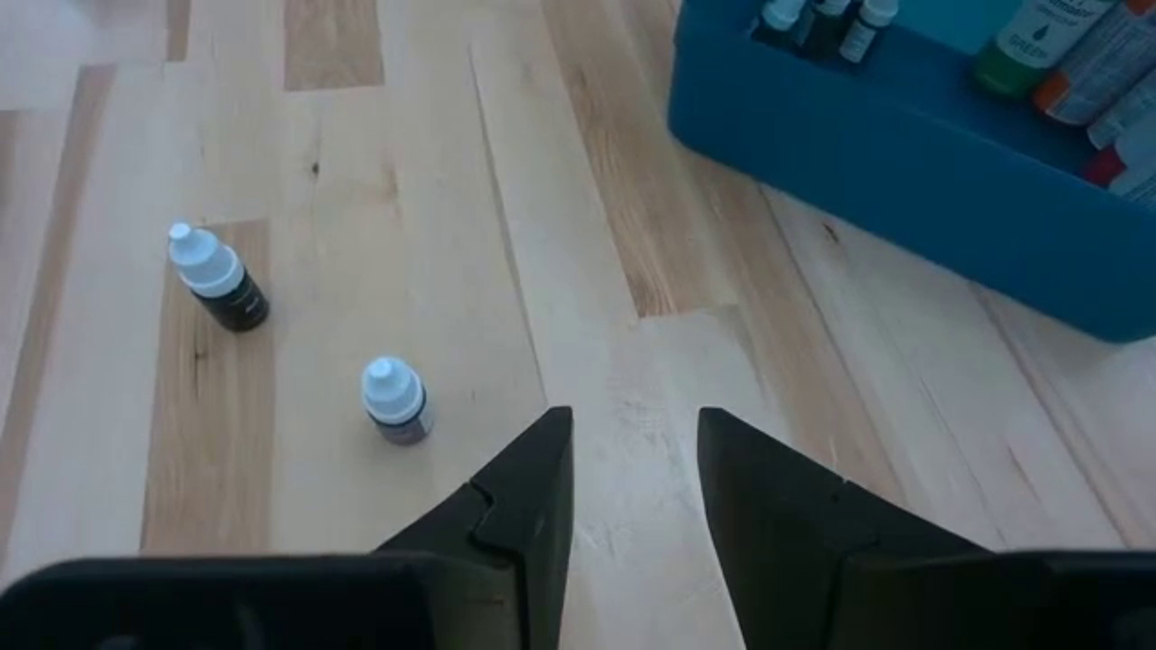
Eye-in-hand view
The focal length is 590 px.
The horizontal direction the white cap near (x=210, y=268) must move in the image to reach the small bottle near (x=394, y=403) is right.
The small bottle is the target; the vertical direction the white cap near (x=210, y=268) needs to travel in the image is down.
